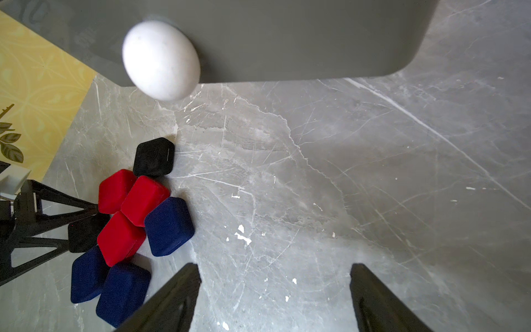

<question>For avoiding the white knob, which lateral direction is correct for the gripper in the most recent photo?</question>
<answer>right</answer>
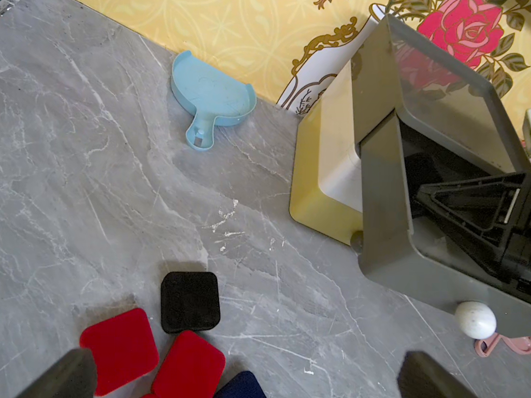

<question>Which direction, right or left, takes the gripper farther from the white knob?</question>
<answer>left</answer>
